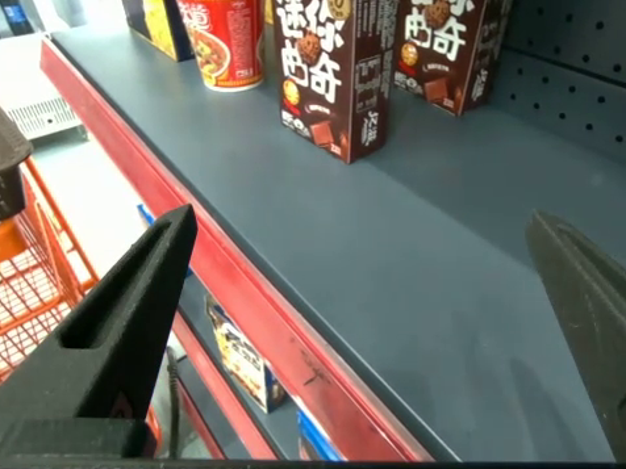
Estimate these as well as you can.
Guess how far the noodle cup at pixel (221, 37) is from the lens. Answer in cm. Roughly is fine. Its depth is about 40 centimetres.
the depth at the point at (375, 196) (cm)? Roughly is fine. Somewhere near 32 centimetres.
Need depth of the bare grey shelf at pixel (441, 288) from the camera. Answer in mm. Close to 255 millimetres.
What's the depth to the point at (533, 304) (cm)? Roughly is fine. Somewhere near 24 centimetres.
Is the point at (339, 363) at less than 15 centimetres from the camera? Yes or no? no
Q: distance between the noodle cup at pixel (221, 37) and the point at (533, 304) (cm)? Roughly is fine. My estimate is 34 centimetres.
